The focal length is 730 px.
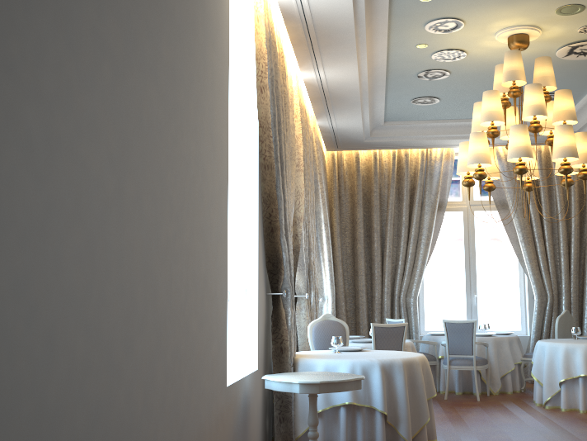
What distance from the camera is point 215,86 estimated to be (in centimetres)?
496

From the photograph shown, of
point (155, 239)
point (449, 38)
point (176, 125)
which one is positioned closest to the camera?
point (155, 239)

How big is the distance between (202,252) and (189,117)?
0.84 m

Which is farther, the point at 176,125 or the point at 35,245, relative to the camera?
the point at 176,125

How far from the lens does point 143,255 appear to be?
3.36m

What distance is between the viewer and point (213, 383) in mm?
4771

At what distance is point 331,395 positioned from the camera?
674cm

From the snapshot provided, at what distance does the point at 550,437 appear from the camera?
737cm

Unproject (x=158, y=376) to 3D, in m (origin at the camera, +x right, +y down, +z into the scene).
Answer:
(-0.66, 0.76, 3.57)

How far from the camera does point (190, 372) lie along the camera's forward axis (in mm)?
4184

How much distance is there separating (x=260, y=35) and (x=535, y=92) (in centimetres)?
294

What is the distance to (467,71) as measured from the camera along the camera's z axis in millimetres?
9458

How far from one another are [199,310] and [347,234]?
888 centimetres

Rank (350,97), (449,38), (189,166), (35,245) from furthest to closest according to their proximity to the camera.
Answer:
1. (350,97)
2. (449,38)
3. (189,166)
4. (35,245)

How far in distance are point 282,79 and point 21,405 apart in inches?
221

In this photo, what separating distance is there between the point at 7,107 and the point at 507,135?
7.28 metres

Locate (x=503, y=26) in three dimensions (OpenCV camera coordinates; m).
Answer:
(2.29, -2.11, 7.92)

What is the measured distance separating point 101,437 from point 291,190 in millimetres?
5507

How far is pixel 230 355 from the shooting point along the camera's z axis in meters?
6.57

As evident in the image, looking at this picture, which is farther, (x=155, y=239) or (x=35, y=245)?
(x=155, y=239)

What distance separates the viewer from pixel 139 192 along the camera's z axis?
10.9ft

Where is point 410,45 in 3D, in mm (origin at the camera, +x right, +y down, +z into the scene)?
(1368, -2040, 8471)

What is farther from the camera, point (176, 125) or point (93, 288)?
point (176, 125)
